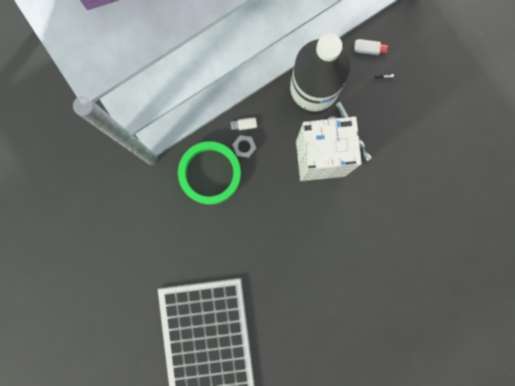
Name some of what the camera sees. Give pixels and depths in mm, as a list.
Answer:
- box [328,148]: 1077 mm
- bottle [319,75]: 1069 mm

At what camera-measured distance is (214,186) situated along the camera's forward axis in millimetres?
1285

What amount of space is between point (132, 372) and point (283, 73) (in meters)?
0.528

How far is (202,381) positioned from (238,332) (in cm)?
9.3

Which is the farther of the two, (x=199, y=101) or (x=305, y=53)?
(x=199, y=101)

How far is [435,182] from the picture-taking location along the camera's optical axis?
1284 millimetres

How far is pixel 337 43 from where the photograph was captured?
0.993 meters

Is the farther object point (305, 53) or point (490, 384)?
point (490, 384)

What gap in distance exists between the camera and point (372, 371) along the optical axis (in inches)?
49.88

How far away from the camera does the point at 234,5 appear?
786 mm

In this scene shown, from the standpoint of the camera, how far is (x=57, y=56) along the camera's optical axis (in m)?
0.783

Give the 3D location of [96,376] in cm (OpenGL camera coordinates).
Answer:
(-25.2, -28.7, -126.7)

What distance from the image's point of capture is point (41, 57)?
1297 millimetres

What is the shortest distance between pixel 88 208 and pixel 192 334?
0.842 ft

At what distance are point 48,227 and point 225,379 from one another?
36.6 centimetres

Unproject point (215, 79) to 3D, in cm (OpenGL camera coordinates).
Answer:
(-5.4, 14.5, -103.2)

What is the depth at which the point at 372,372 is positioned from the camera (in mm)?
1267

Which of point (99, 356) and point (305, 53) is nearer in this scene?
point (305, 53)
